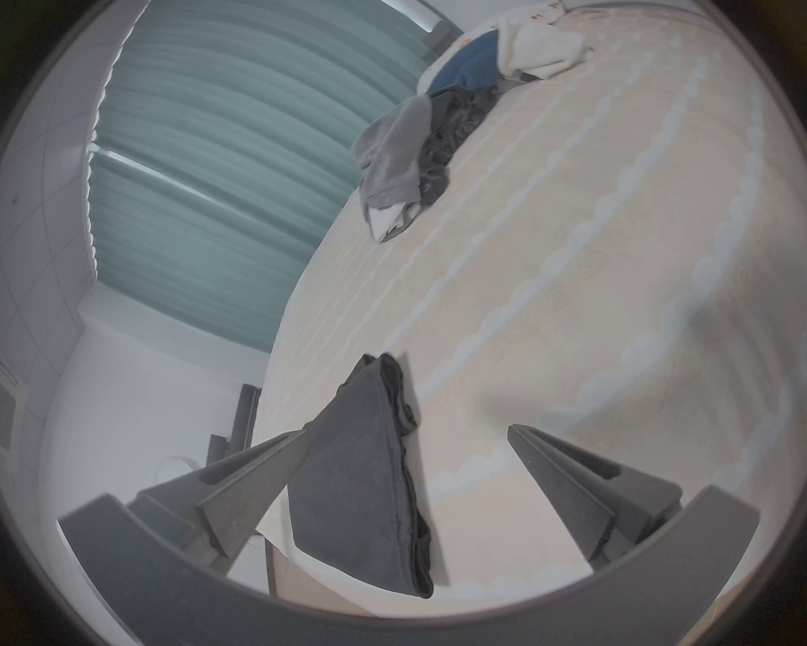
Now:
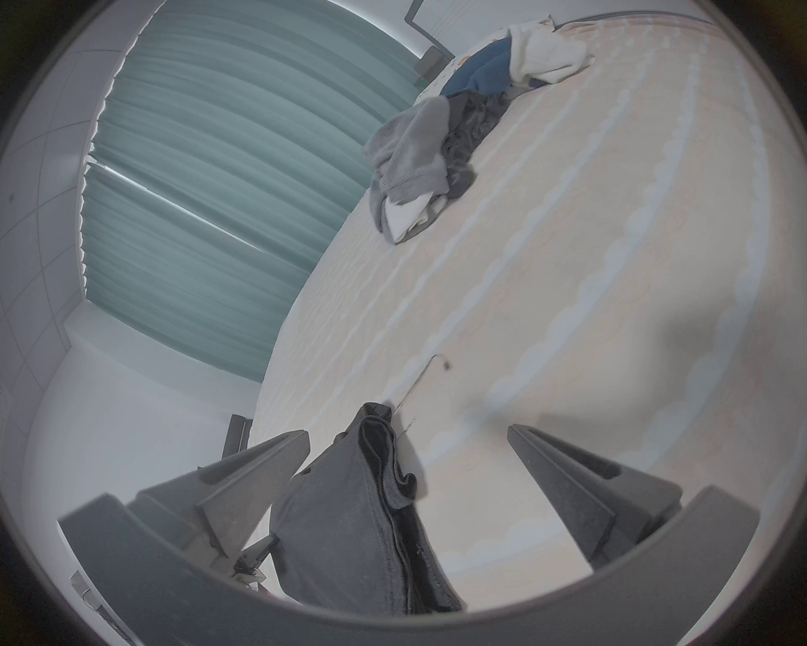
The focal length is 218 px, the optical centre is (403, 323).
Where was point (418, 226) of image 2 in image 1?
[395, 229]
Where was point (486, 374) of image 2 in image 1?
[414, 374]
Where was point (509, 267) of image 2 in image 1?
[446, 288]
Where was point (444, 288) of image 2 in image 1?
[403, 296]
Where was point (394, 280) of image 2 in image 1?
[373, 279]
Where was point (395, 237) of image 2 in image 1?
[376, 238]
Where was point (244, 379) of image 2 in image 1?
[255, 350]
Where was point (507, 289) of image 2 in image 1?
[440, 308]
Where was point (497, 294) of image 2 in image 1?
[433, 311]
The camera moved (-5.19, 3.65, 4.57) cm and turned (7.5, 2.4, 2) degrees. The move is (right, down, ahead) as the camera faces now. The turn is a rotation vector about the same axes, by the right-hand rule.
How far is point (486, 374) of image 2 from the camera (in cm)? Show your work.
In image 1: (414, 374)
Lens distortion: small
Without the rotation = (414, 374) rotated by (-7.5, -2.4, -2) degrees = (407, 405)
Parallax in x = 407 − 486 = -79 px
Pixels from centre = 407 − 403 = 4 px
Depth = (focal length × move right − pixels from centre × move ahead) ÷ parallax = (218 × (-5.19) − 4 × 4.57) ÷ (-79) = (-1131.42 − 18.28) ÷ (-79) = -1149.7 ÷ (-79) = 14.6 cm
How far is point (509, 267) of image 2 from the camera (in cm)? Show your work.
In image 1: (446, 288)
Lens distortion: too large to triangulate
Estimated depth ≈ 15.8 cm
